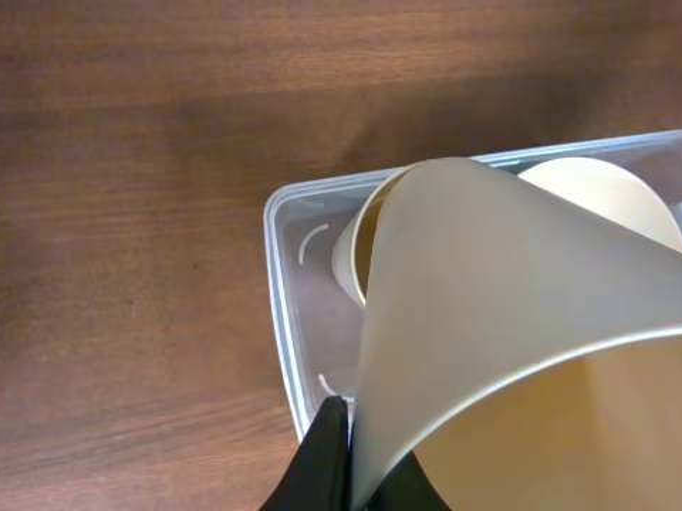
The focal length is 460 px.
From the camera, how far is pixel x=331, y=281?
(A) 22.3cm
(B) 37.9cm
B
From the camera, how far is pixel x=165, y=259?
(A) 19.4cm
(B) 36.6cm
B
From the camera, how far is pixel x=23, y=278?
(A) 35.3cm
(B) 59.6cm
A
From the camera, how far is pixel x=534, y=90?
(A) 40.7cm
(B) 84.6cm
A
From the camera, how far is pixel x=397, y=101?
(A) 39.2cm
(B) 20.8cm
A
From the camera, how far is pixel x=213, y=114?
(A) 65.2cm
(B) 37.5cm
B
